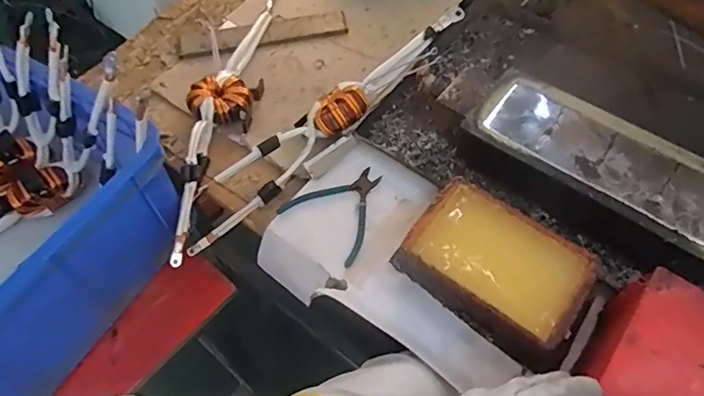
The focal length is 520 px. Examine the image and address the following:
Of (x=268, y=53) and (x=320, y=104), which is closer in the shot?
(x=320, y=104)

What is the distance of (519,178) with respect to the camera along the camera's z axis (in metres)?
0.72

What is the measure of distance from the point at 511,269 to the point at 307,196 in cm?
29.4

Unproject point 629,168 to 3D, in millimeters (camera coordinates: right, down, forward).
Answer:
(349, -37, 638)

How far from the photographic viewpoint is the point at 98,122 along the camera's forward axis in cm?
69.0

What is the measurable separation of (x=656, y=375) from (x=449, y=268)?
222 millimetres

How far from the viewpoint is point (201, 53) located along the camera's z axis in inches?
36.11

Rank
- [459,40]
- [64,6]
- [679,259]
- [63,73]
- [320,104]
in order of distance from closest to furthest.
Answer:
[679,259] < [63,73] < [320,104] < [459,40] < [64,6]

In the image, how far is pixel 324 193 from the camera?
2.405 feet

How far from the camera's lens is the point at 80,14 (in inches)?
71.39

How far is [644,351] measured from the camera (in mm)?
492

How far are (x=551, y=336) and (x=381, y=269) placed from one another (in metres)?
0.22

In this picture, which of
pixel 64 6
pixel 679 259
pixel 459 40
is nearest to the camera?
pixel 679 259

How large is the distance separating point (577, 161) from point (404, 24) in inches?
16.62

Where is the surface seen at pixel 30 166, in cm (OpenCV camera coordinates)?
(-45.4, -4.5, 74.9)

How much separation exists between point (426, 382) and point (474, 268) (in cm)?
13.4

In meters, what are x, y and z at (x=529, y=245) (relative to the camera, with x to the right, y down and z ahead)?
(0.208, 0.055, 0.604)

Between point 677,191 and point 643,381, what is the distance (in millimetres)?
261

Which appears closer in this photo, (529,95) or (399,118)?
(529,95)

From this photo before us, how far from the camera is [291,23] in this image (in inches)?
37.23

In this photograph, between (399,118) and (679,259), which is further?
(399,118)

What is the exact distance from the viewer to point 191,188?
74.0 cm

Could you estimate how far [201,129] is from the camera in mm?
802
